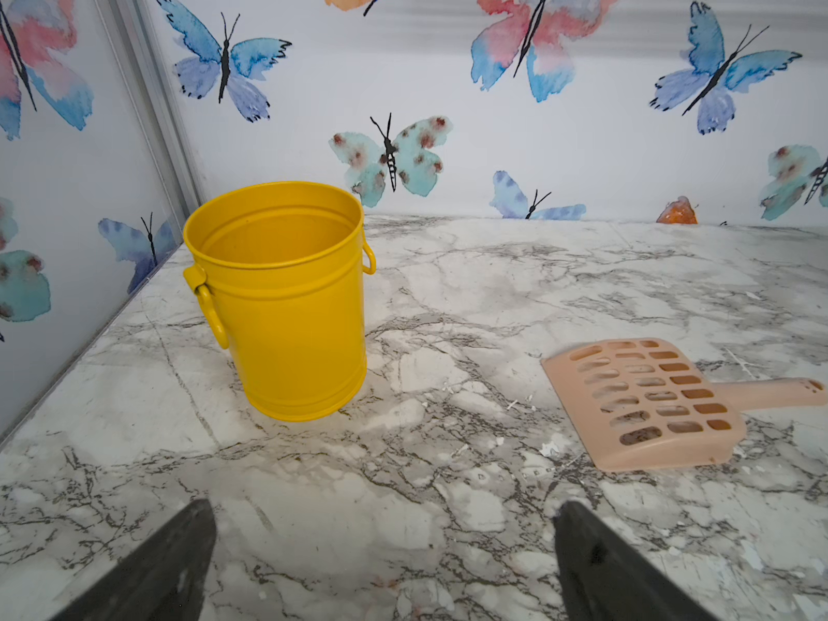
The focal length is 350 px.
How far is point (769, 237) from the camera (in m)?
0.426
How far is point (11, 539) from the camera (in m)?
0.181
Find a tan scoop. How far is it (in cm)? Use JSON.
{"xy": [651, 415], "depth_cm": 21.4}
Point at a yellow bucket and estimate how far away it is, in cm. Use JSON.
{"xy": [275, 242], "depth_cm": 23.6}
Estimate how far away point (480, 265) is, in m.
0.372
